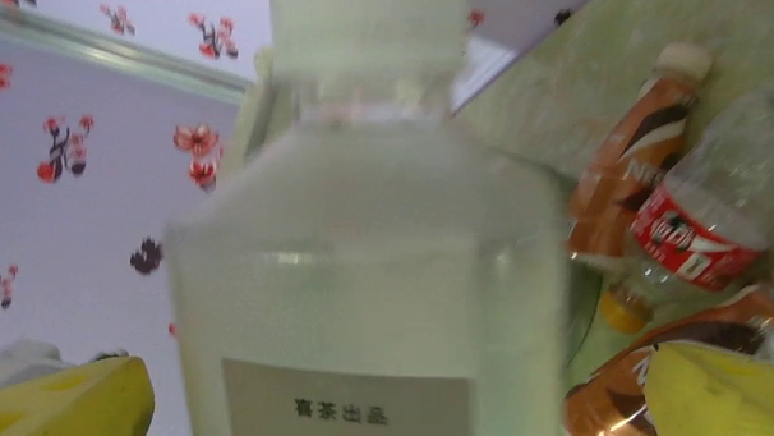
left shift needed to align gripper with the red label at (692, 230)?
no
Left or right: where is the orange-brown bottle at (634, 160) relative to the jaws?
right
What's the range from the camera to the orange-brown bottle at (634, 160)?
32.7 cm
Estimate how much forward motion is left before the fingertips draw level with the red label at (692, 230).
15.5 cm
